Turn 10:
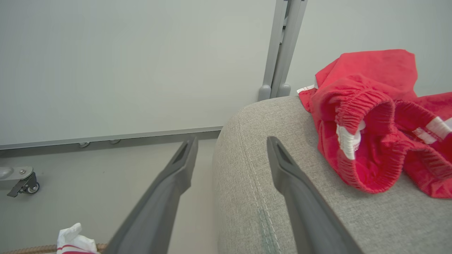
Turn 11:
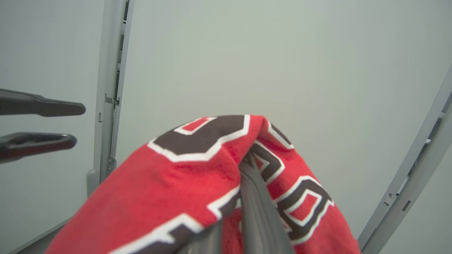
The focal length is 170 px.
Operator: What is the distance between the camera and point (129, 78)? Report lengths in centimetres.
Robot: approx. 65.2 cm
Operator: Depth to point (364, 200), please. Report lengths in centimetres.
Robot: approx. 50.9 cm
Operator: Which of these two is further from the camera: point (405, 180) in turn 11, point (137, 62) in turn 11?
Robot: point (137, 62) in turn 11
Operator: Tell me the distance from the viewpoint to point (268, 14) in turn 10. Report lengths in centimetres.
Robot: approx. 43.9 cm
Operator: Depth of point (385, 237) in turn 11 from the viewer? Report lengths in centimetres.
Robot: approx. 50.5 cm
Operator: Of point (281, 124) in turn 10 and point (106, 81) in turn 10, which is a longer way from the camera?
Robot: point (106, 81) in turn 10
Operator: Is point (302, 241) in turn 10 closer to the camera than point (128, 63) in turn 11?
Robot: yes
